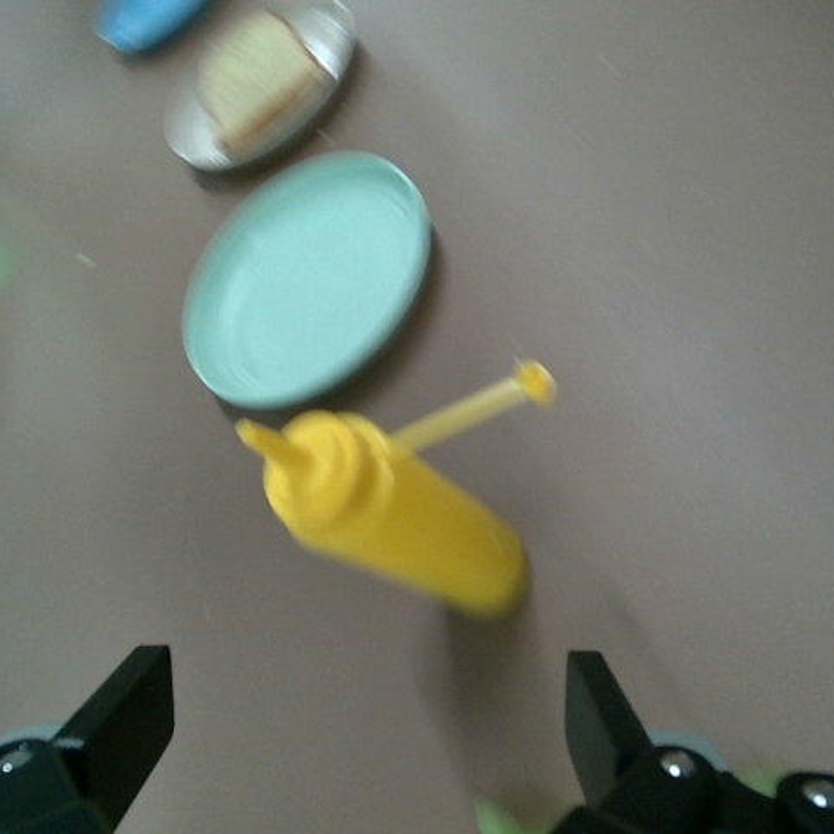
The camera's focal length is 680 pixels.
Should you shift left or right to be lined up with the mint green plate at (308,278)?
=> Left.
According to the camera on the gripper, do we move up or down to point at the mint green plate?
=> Up from the camera's view.
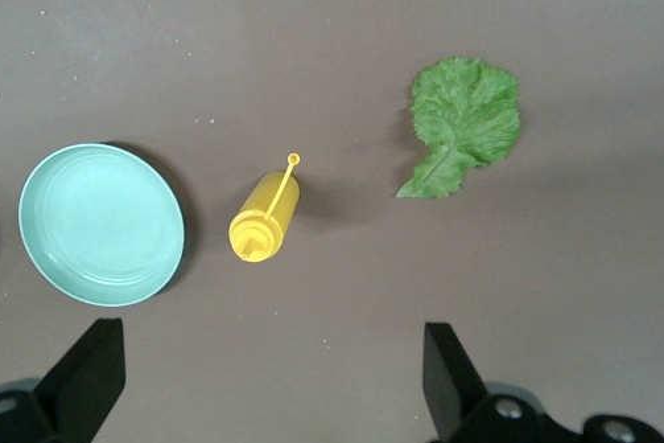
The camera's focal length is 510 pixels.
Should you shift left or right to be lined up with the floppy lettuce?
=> Right.
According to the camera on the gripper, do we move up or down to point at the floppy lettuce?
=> Up from the camera's view.
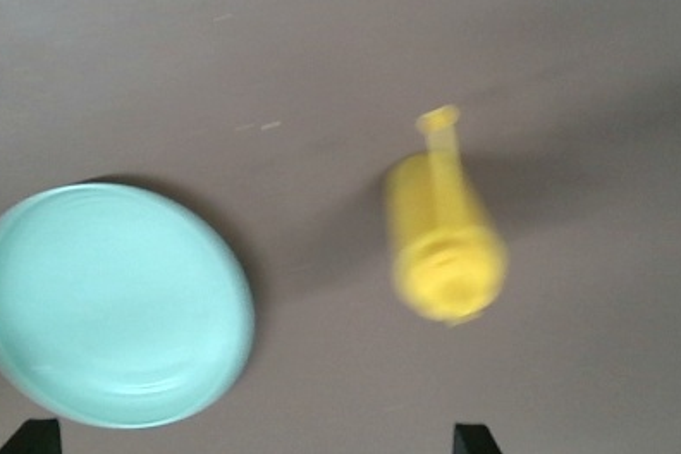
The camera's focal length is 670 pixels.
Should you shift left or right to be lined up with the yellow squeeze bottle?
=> Right.
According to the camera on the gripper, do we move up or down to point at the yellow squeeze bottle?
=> Up from the camera's view.
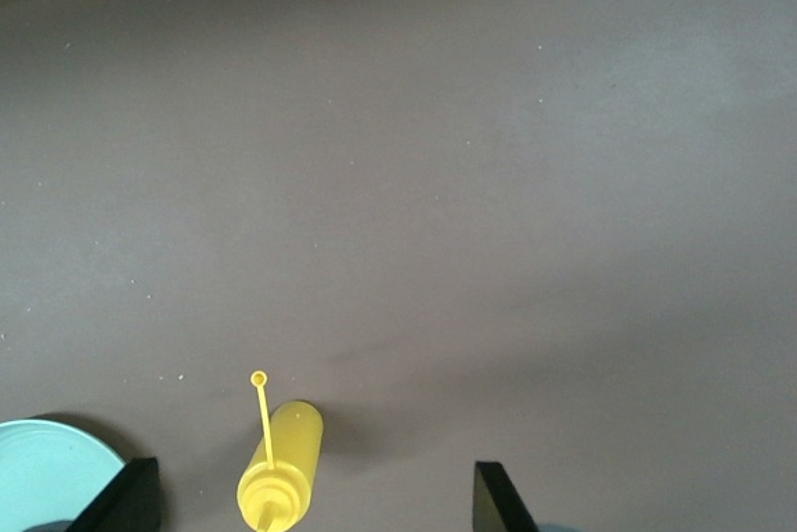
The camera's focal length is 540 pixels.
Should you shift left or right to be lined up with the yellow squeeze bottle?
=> Left.
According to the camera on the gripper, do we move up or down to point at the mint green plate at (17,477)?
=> Down from the camera's view.
